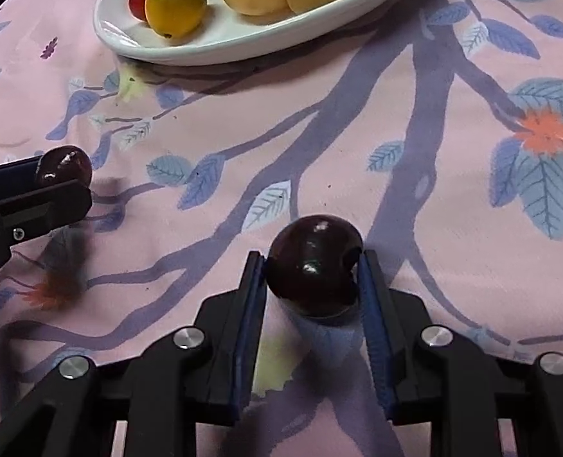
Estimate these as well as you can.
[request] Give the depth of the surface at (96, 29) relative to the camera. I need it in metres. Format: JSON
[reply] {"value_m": 0.209}
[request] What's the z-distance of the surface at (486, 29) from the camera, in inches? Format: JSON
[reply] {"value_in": 6.3}
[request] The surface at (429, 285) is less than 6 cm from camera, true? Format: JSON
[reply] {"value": false}
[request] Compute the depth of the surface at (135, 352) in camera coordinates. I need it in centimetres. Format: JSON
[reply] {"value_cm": 14.4}
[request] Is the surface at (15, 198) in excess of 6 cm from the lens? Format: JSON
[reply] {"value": true}
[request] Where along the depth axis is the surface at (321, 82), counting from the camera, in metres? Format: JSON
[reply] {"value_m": 0.177}
